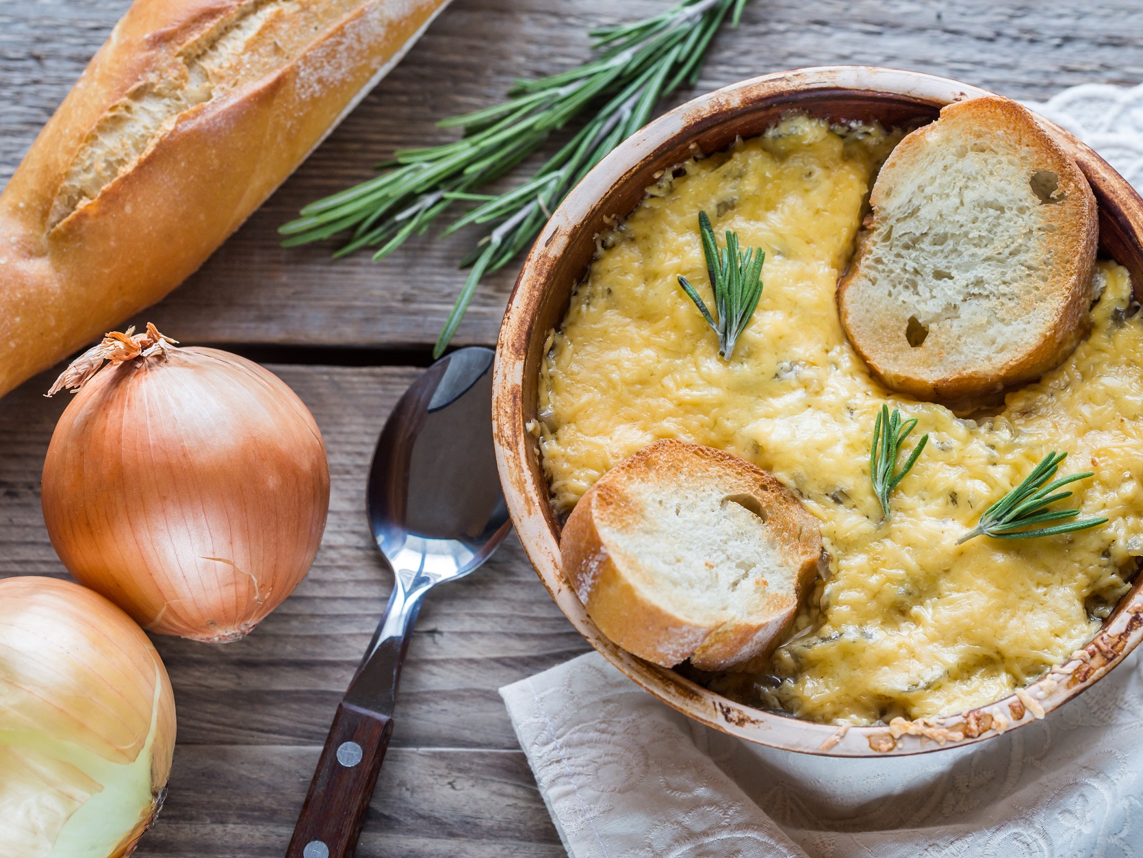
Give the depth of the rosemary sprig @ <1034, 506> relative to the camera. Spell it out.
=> twenty-seven centimetres
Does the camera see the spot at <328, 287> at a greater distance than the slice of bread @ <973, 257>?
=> yep
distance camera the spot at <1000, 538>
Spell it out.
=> twenty-seven centimetres
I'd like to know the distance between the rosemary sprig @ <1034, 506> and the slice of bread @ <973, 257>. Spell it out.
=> six centimetres
